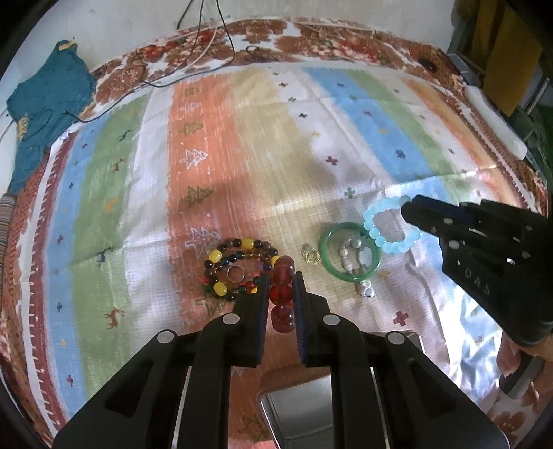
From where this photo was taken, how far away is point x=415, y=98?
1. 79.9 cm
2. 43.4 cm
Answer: 2.
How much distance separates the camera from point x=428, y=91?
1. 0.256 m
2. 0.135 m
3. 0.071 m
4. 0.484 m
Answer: 4.
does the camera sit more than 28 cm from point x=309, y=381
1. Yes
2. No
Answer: 2.
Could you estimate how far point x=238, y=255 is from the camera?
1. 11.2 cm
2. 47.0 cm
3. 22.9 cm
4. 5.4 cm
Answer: 3.
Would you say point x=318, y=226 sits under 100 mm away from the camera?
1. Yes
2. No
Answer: 2.
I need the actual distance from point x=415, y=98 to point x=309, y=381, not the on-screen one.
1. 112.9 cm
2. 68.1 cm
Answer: 2.
